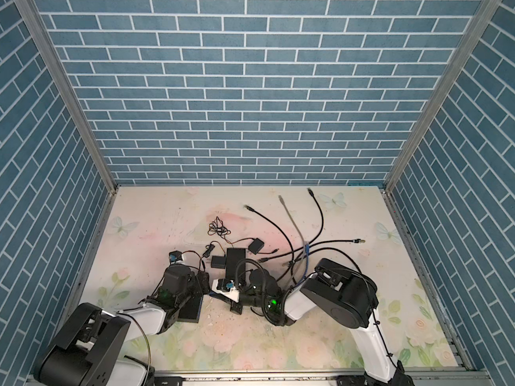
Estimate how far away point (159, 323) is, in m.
0.64
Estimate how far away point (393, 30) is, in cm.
82.3
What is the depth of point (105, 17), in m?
0.79
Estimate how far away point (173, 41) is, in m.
0.84
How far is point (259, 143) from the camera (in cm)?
111.0
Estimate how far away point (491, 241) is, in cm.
76.7
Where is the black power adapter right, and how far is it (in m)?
(257, 244), 1.036 m
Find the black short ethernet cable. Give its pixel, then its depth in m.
(248, 207), 1.159 m
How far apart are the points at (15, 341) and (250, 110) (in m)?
0.94
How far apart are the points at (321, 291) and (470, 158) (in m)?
0.65
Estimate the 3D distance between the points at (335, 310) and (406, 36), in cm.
80.3
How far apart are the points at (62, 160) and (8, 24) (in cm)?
36.5
